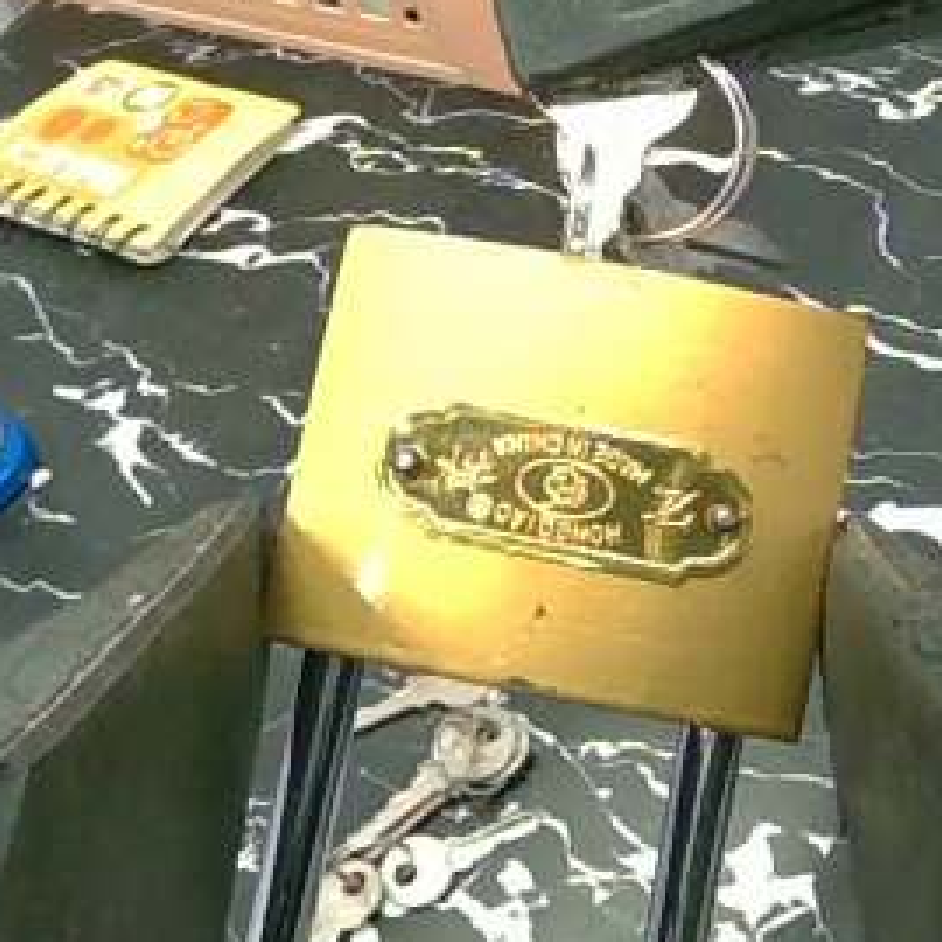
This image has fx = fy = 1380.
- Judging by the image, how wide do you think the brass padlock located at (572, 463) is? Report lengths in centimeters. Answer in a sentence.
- In reality, the brass padlock located at (572, 463) is 5.4 cm wide.
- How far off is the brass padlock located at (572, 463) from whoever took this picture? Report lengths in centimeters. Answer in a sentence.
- From where the picture was taken, the brass padlock located at (572, 463) is about 13.7 cm away.
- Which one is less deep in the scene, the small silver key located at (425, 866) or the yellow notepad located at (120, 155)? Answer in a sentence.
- Between the small silver key located at (425, 866) and the yellow notepad located at (120, 155), the one more in the foreground is the small silver key.
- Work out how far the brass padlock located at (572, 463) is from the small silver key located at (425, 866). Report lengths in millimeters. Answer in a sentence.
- Taking depth into account, the brass padlock located at (572, 463) and the small silver key located at (425, 866) are 183 mm apart.
